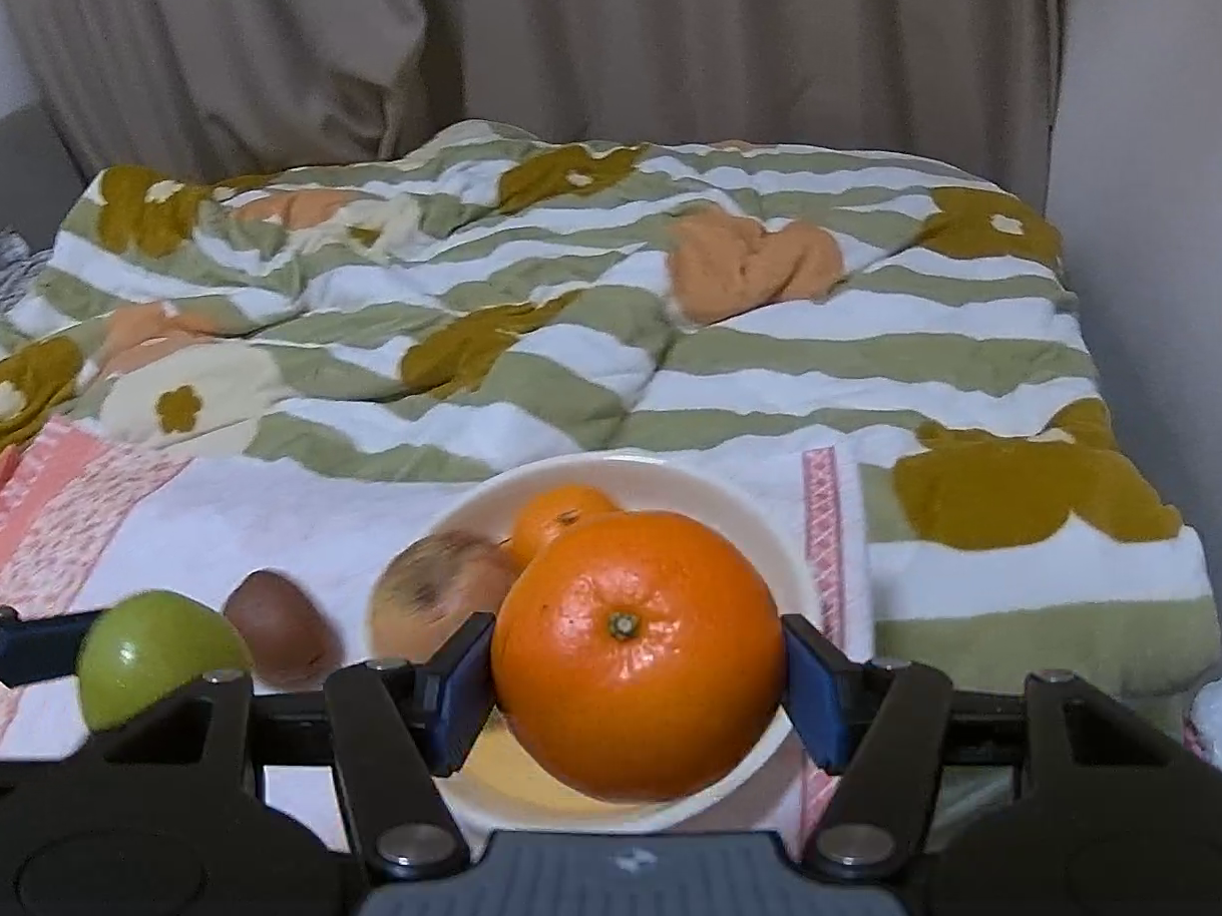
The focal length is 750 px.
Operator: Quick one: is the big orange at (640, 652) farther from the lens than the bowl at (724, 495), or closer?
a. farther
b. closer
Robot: b.
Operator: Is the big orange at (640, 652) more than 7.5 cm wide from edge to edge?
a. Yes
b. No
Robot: b.
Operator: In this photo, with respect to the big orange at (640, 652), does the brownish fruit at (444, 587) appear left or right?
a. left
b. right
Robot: a.
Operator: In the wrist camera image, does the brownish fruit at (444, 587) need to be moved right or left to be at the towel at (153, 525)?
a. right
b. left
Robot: b.
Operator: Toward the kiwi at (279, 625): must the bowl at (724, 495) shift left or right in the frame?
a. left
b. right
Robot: a.
